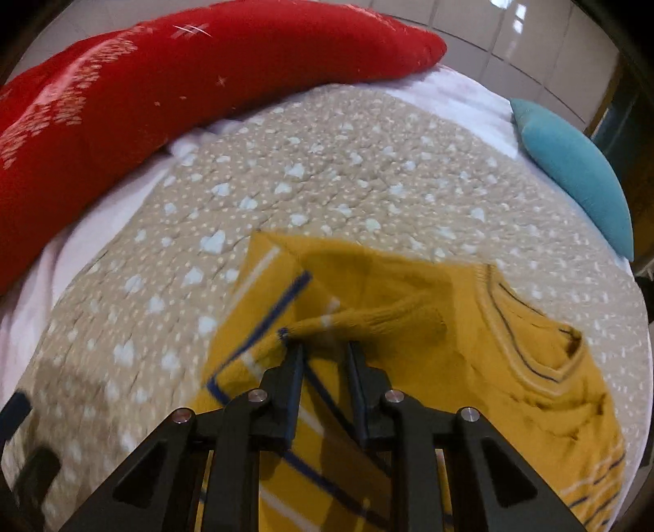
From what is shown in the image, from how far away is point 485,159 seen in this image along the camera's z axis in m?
0.233

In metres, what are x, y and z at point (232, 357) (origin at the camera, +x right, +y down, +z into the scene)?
(-0.040, 0.034, 0.104)

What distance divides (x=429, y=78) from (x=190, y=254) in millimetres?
793

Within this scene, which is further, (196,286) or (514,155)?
(514,155)

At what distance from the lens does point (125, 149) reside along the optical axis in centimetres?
16.6

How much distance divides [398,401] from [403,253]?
11.2cm

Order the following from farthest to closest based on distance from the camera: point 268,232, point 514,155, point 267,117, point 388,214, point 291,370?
point 514,155 → point 267,117 → point 388,214 → point 268,232 → point 291,370

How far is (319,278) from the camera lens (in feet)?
0.416

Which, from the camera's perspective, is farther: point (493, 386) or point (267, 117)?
point (267, 117)

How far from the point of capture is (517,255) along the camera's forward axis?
0.183m

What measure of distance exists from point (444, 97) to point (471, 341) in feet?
1.958

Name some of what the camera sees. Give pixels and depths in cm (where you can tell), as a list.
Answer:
- beige spotted quilt (319, 172): 19.0 cm
- long red cushion (143, 90)
- teal pillow (572, 172)
- yellow sweater (409, 368): 11.4 cm

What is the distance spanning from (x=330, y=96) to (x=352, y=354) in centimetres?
31.0

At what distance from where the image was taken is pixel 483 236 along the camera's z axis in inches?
7.35

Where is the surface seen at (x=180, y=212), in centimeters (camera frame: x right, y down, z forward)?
(-9.9, -4.7, 15.0)

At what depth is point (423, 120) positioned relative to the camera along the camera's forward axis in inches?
9.66

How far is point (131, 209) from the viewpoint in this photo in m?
0.157

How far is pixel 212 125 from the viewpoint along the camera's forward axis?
0.229m
